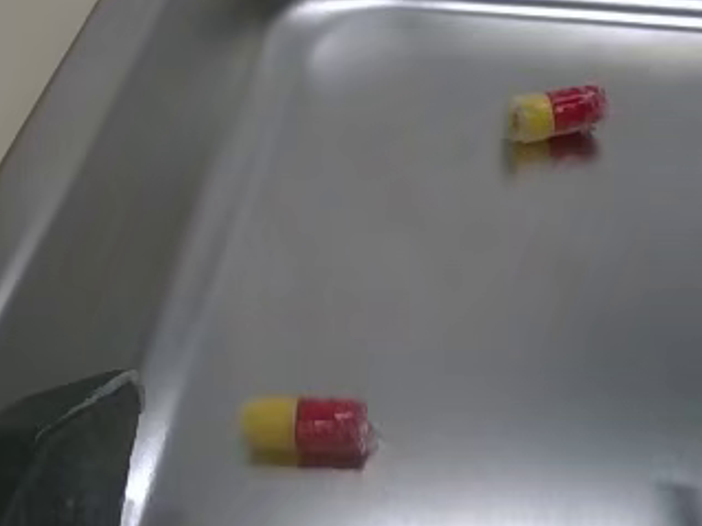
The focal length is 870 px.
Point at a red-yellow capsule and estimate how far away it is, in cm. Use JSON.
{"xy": [306, 428], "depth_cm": 12.2}
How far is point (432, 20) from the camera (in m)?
0.184
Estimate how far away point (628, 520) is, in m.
0.118
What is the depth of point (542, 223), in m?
0.151
